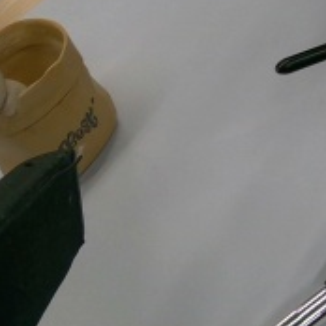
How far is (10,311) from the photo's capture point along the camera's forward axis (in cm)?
7.2

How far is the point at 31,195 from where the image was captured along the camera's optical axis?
0.254ft

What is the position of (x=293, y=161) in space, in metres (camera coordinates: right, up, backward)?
(0.079, 0.000, -0.238)

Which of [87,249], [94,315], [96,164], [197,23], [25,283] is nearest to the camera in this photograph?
[25,283]

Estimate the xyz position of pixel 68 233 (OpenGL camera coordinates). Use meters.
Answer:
(-0.020, -0.015, -0.091)

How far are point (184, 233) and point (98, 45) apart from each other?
0.19m

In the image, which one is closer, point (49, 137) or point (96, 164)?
point (49, 137)

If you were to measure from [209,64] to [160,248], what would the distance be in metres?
0.14

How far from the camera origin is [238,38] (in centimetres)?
30.8

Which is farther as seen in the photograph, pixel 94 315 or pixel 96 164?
pixel 96 164

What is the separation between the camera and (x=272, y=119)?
0.848ft

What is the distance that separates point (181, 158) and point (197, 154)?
1.1 cm

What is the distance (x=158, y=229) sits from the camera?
24.2 cm

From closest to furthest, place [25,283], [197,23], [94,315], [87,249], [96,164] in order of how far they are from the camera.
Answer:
[25,283]
[94,315]
[87,249]
[96,164]
[197,23]

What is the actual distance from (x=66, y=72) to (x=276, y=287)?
163mm

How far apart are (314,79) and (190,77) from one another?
0.09 meters

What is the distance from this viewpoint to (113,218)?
0.839ft

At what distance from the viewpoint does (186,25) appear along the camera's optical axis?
334 millimetres

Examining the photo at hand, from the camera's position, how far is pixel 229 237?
0.23 meters

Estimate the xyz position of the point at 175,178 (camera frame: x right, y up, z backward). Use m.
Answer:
(0.008, -0.010, -0.257)

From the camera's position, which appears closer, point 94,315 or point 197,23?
point 94,315

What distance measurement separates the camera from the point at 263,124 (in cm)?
25.9

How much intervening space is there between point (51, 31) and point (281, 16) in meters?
0.17
